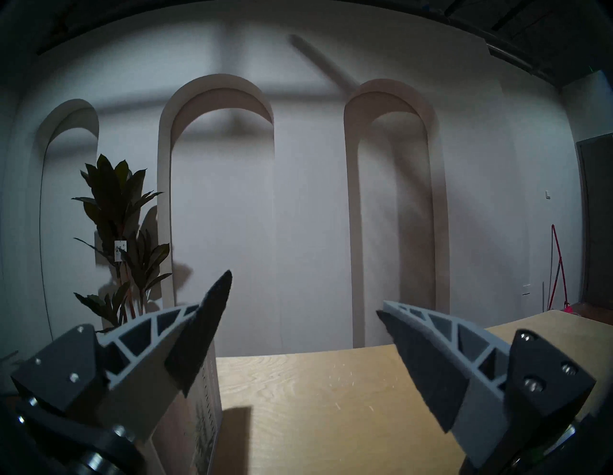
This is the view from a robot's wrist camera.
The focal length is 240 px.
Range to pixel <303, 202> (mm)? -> approximately 1583mm
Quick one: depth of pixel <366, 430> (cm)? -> approximately 28.9cm
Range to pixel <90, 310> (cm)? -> approximately 155.9cm
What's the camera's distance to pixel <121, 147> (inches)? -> approximately 56.4in
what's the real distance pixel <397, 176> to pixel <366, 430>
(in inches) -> approximately 73.6in
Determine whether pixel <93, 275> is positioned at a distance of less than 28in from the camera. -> no
